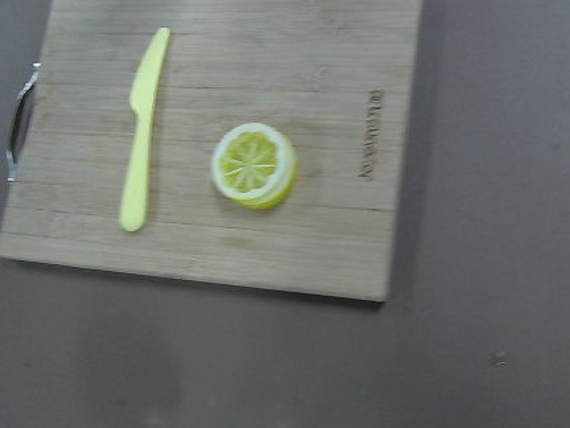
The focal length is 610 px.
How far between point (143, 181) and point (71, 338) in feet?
0.46

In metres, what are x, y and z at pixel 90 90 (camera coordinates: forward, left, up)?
(0.517, 0.162, 0.102)

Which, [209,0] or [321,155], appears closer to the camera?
[321,155]

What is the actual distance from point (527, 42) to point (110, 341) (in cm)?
39.5

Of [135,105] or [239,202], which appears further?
[135,105]

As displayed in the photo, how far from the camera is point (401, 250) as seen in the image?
1.470ft

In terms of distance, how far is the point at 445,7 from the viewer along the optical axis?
0.48 m

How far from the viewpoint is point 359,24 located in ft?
1.58

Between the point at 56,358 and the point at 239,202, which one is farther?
the point at 56,358

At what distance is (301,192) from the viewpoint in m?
0.46

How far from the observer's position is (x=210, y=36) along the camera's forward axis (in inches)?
19.86

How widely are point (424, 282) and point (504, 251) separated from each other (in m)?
0.06

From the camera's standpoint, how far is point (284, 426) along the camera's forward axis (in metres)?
0.44

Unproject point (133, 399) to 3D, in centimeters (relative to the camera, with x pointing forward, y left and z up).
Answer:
(47.0, 11.6, -14.2)

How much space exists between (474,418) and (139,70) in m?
0.37

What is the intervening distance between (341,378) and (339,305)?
52 millimetres

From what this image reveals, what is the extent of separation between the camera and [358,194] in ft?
1.48

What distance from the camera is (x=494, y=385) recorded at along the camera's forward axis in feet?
1.34

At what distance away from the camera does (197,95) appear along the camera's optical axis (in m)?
0.49

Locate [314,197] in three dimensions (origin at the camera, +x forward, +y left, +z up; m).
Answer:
(0.457, -0.022, 0.012)

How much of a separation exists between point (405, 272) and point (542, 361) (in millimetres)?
110
